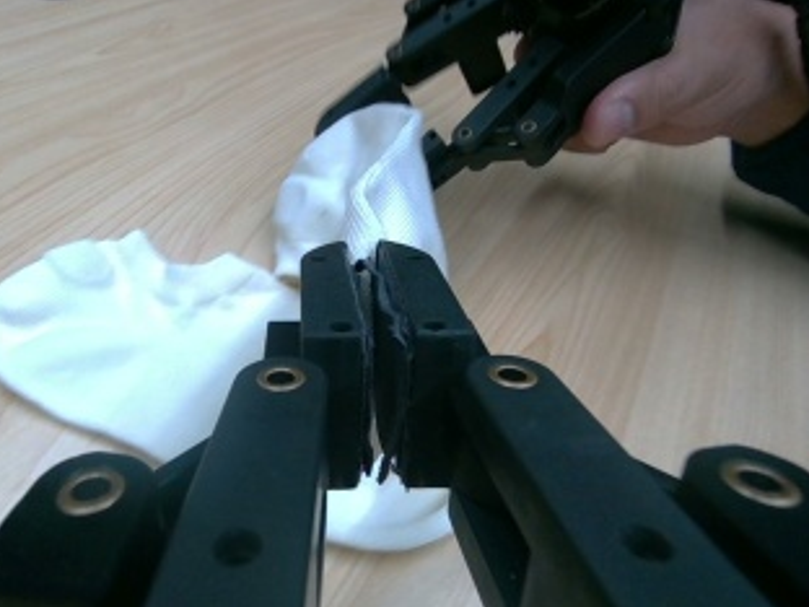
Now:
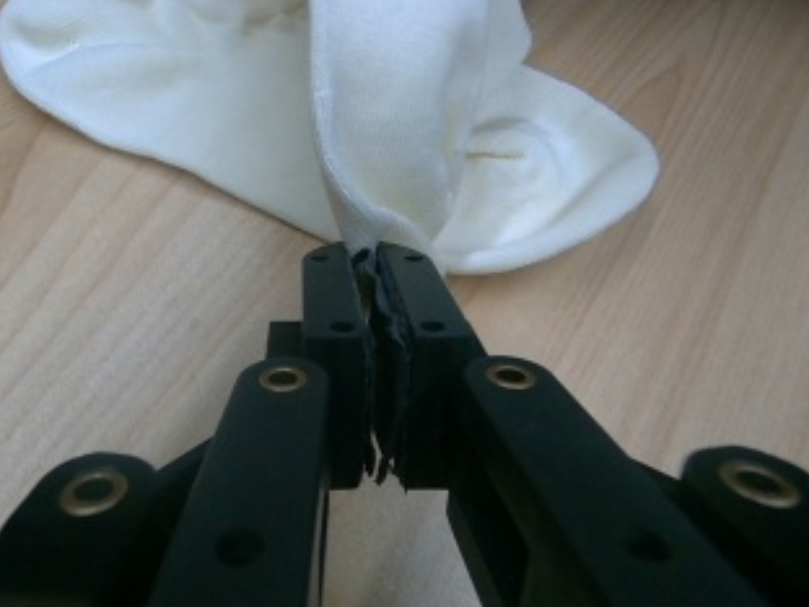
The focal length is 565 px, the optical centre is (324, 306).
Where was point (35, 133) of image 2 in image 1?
[1, 408]
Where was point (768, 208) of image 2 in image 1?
hidden
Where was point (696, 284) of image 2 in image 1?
hidden
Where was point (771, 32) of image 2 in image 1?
[616, 302]
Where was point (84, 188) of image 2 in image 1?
[41, 464]
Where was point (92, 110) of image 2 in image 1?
[55, 386]
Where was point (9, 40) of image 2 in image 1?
out of view
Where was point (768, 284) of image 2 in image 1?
hidden
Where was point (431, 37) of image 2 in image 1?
hidden
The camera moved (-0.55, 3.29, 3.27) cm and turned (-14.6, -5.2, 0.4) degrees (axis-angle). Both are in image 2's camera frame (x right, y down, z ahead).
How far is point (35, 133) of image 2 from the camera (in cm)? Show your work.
Same point in image 1: (1, 408)
Lens distortion: small
With the camera's turn undone = (1, 408) rotated by (14.6, 5.2, -0.4) degrees = (70, 263)
Shift in y = 263 − 133 = 130 px
Pixels from centre = 263 − 306 = -43 px
Depth = (focal length × move down − pixels from centre × move ahead) ÷ shift = (565 × 3.29 − (-43) × 3.27) ÷ 130 = (1858.85 − (-140.61)) ÷ 130 = 1999.46 ÷ 130 = 15.4 cm
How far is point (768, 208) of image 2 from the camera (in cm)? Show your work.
Same point in image 1: hidden, so can't triangulate
Depth ≈ 15.8 cm
